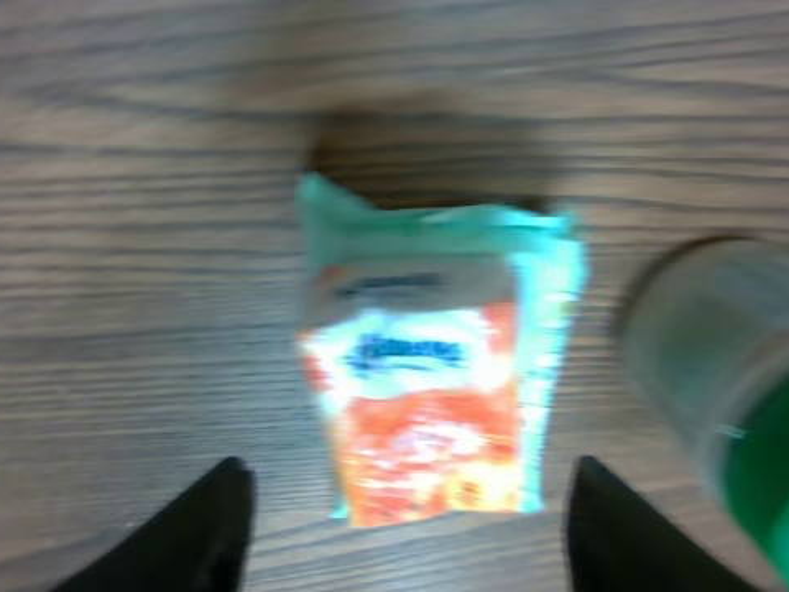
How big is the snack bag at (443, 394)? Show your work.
Actual span: about 8.3 cm
Edge pixels: (441, 209), (445, 512)
Span in pixels = sqrt((445 - 441)^2 + (512 - 209)^2) = 303 px
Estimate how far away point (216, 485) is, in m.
0.080
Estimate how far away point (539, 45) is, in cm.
14.1
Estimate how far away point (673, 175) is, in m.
0.161
